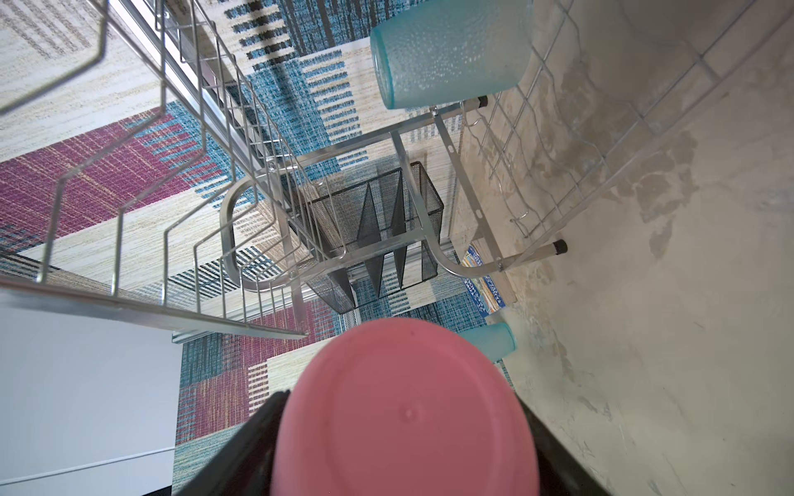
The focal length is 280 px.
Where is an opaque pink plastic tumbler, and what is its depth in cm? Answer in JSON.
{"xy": [403, 419], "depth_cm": 6.3}
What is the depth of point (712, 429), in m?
0.222
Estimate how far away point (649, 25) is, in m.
0.183
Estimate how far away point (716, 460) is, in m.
0.226
